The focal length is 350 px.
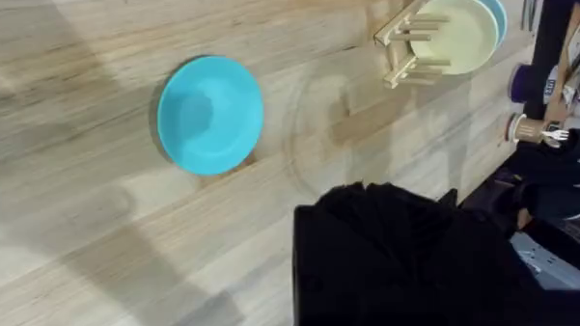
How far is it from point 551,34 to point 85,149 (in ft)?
6.42

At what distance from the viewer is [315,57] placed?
41.8 cm

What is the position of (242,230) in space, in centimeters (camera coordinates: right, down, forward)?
(-5.6, 7.9, 41.4)

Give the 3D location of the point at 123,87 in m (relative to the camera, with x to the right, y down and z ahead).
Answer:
(-0.136, -0.062, 0.285)

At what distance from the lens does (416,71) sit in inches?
20.80

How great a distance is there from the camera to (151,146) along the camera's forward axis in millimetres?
314

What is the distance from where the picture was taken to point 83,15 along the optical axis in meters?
0.26

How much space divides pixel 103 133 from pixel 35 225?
8.7 centimetres

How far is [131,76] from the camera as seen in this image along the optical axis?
0.29m

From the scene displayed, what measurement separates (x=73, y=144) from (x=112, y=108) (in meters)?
0.04

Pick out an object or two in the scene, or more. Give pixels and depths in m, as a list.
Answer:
- turquoise plate (210, 114): 0.341 m

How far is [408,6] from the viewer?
50.7 centimetres

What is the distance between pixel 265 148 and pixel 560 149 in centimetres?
164.3

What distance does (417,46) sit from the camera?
1.719 ft

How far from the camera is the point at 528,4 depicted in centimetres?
80.3

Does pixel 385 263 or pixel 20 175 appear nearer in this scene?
pixel 385 263

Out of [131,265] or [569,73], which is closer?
[131,265]

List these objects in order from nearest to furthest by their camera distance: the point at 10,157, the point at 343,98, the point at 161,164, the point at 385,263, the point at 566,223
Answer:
the point at 385,263, the point at 10,157, the point at 161,164, the point at 343,98, the point at 566,223
